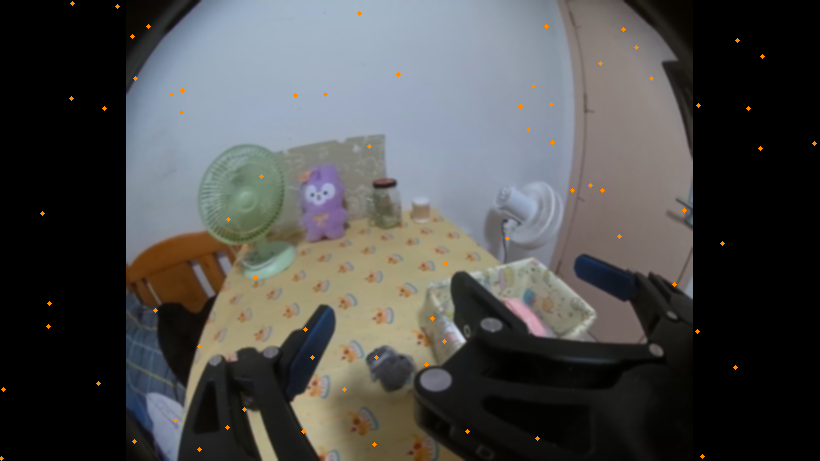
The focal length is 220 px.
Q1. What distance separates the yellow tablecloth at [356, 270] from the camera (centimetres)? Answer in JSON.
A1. {"value_cm": 48.9}

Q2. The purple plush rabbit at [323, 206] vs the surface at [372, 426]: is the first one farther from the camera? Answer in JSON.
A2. {"value": true}

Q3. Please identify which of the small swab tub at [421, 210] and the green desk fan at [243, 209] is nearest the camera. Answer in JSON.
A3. {"value": "green desk fan"}

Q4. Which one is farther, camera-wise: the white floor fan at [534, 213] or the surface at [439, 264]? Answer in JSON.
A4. {"value": "white floor fan at [534, 213]"}

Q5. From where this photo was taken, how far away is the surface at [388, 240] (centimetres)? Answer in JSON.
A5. {"value_cm": 60.2}

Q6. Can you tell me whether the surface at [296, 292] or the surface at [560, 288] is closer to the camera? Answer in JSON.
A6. {"value": "surface at [560, 288]"}

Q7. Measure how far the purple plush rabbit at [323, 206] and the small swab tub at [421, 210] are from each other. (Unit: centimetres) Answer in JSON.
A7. {"value_cm": 30.0}

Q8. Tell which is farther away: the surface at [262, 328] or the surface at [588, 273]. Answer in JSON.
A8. {"value": "surface at [262, 328]"}

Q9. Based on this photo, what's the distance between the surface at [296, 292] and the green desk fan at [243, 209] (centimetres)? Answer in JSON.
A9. {"value_cm": 21.3}

